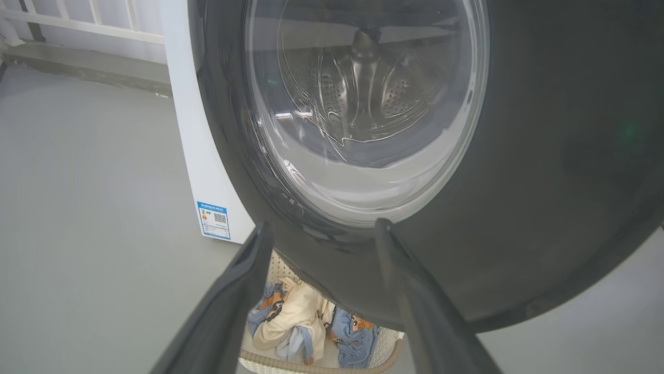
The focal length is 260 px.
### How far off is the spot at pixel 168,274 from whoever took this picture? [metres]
~0.477 m

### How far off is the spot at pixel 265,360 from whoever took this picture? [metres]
~0.356 m

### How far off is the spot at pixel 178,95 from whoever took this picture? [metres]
~0.365 m

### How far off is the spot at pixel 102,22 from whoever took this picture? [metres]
~0.796 m

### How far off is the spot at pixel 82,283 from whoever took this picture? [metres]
~0.414 m

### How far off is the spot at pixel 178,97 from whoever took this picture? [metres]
~0.366 m

